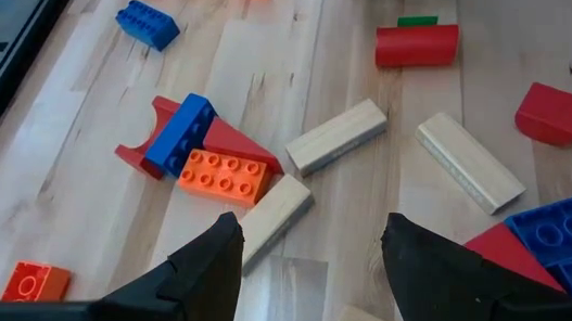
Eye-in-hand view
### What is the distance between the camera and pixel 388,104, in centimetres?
28.5

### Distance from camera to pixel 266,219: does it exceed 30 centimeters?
no

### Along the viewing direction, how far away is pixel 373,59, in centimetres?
31.0

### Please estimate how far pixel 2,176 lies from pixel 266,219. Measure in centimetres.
27.4

